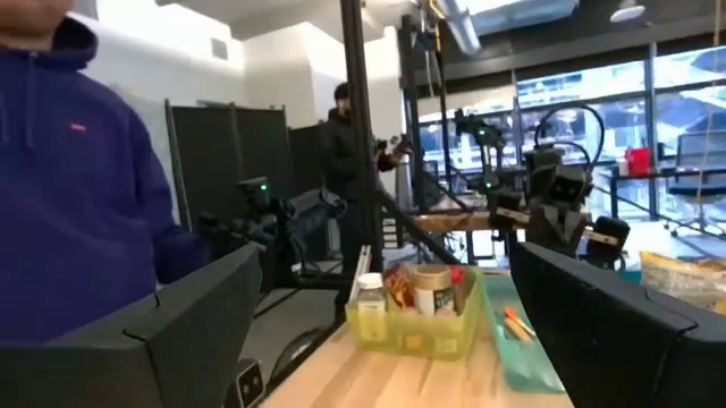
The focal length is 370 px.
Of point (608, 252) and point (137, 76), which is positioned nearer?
point (608, 252)

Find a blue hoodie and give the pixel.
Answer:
(78, 194)

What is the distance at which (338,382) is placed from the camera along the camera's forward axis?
19.39 inches

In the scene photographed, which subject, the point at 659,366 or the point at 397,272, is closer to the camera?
the point at 659,366

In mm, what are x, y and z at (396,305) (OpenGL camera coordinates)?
(58, -162, -582)

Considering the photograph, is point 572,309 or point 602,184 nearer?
point 572,309

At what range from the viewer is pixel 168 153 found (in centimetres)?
272.1

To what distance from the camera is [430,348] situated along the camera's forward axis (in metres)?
0.532

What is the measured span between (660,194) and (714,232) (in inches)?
24.31

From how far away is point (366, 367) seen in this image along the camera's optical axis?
0.521m

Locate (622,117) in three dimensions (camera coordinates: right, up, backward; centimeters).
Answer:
(287.7, 93.0, -401.6)

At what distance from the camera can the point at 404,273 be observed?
24.24 inches

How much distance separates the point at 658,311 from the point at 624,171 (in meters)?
4.642

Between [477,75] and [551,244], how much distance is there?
172.40 inches

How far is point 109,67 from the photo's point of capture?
3.119 m

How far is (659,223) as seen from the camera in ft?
12.903

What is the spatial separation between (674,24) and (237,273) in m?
5.160

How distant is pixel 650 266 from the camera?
537 millimetres
